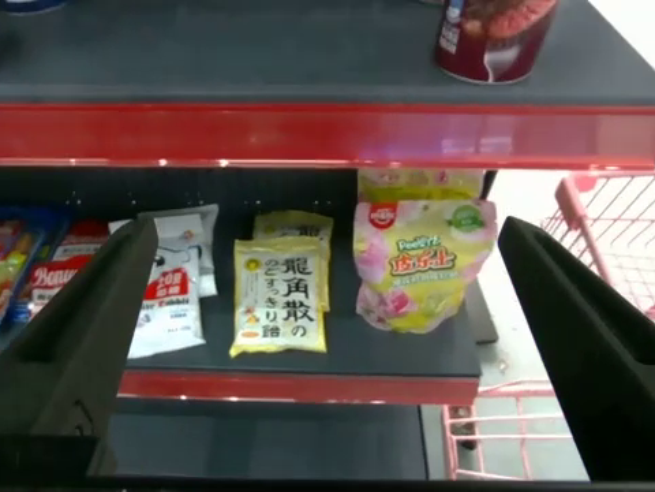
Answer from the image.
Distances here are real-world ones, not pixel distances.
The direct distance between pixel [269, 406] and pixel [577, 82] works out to 85 cm.
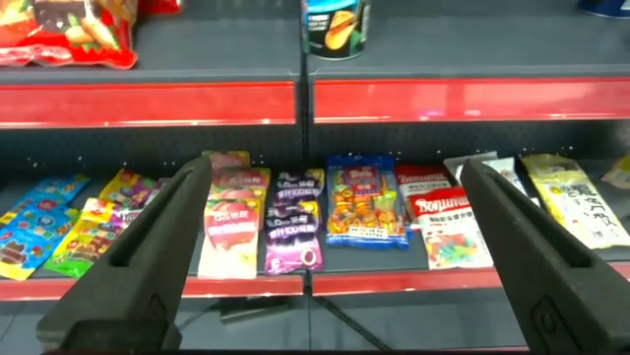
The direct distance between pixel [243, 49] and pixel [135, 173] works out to 60 cm.
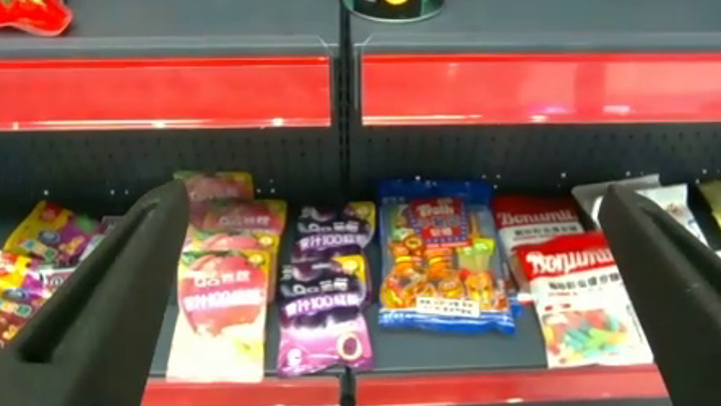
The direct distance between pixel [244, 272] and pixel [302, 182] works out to 18 cm.
